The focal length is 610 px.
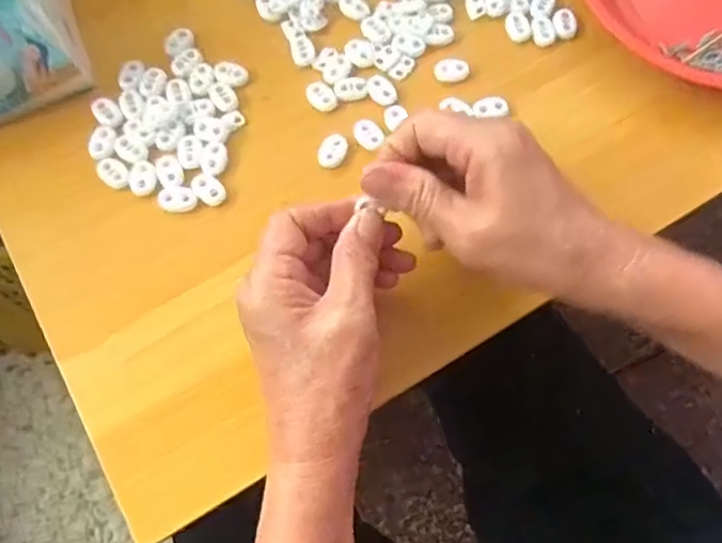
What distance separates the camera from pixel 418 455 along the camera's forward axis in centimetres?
82.6

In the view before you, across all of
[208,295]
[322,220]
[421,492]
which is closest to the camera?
[322,220]

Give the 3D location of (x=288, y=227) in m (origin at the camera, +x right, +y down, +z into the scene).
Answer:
(-0.035, -0.021, 0.294)

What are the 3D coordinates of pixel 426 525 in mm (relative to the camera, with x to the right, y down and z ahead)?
(86, 331, 797)

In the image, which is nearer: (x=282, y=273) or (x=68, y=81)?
(x=282, y=273)

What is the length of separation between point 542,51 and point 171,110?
246 mm

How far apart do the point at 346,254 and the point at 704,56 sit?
290 mm

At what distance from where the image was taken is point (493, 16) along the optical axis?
1.366 ft

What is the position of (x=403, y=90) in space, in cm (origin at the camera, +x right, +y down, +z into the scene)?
(2.8, -11.8, 40.0)

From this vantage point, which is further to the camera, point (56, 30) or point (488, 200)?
point (56, 30)

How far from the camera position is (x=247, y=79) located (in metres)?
0.401

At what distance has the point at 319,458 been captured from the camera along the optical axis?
271 millimetres

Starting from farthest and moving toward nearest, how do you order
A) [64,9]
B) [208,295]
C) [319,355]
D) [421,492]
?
[421,492] > [64,9] > [208,295] > [319,355]

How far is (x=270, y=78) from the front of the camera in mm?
402

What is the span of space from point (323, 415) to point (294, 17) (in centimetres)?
27.8

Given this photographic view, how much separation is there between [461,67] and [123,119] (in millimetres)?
220

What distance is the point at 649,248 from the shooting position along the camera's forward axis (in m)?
0.281

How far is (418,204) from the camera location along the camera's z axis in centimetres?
29.3

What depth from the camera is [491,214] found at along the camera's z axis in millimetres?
280

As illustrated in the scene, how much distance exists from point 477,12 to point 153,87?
224 millimetres

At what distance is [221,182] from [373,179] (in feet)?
0.393

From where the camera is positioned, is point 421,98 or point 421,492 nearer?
point 421,98

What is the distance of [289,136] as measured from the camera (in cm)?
38.9
